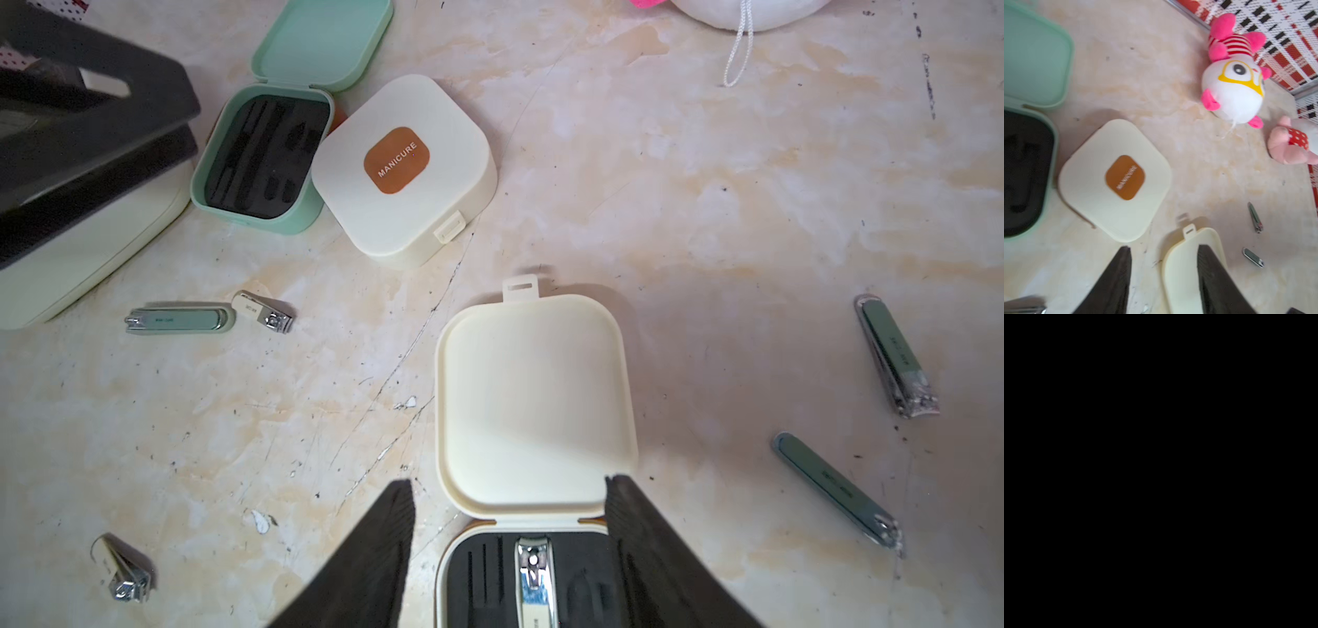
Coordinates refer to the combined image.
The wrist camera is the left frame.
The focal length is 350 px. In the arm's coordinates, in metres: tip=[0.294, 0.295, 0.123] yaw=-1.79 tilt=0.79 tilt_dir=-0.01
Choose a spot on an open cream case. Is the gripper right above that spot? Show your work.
Open cream case: at (535, 401)
Where the gripper would land: (544, 468)
Gap right in the image ~ -0.005 m
Gap up in the image ~ 0.035 m
Image right, in the arm's axes = (cos(yaw), sin(yaw)) = (cos(-1.79), sin(-1.79)) = (-0.217, -0.976)
Image up, in the arm's axes = (-sin(yaw), cos(yaw)) = (0.976, -0.217)
Move = gap right * image right + gap up * image up = -0.005 * (-0.217, -0.976) + 0.035 * (0.976, -0.217) = (0.035, -0.003) m
Target = tip + move = (0.294, 0.295) + (0.035, -0.003) = (0.329, 0.292) m
Distance to move = sqrt(0.035**2 + (-0.003)**2) = 0.035 m
Lined up (within 0.02 m)? 0.035 >= 0.02, so no
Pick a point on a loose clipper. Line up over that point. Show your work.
Loose clipper: at (898, 355)
Where the gripper would land: (544, 468)
Gap right in the image ~ 0.179 m
Gap up in the image ~ 0.054 m
Image right, in the arm's axes = (cos(yaw), sin(yaw)) = (cos(-1.79), sin(-1.79)) = (-0.217, -0.976)
Image up, in the arm's axes = (-sin(yaw), cos(yaw)) = (0.976, -0.217)
Move = gap right * image right + gap up * image up = 0.179 * (-0.217, -0.976) + 0.054 * (0.976, -0.217) = (0.014, -0.186) m
Target = tip + move = (0.294, 0.295) + (0.014, -0.186) = (0.308, 0.109) m
Distance to move = sqrt(0.014**2 + (-0.186)**2) = 0.187 m
Already lined up (within 0.02 m)? 0.187 >= 0.02, so no
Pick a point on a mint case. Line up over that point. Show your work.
Mint case: at (321, 41)
Where the gripper would land: (544, 468)
Gap right in the image ~ -0.193 m
Gap up in the image ~ 0.331 m
Image right, in the arm's axes = (cos(yaw), sin(yaw)) = (cos(-1.79), sin(-1.79)) = (-0.217, -0.976)
Image up, in the arm's axes = (-sin(yaw), cos(yaw)) = (0.976, -0.217)
Move = gap right * image right + gap up * image up = -0.193 * (-0.217, -0.976) + 0.331 * (0.976, -0.217) = (0.365, 0.117) m
Target = tip + move = (0.294, 0.295) + (0.365, 0.117) = (0.659, 0.412) m
Distance to move = sqrt(0.365**2 + 0.117**2) = 0.383 m
Already lined up (within 0.02 m)? 0.383 >= 0.02, so no
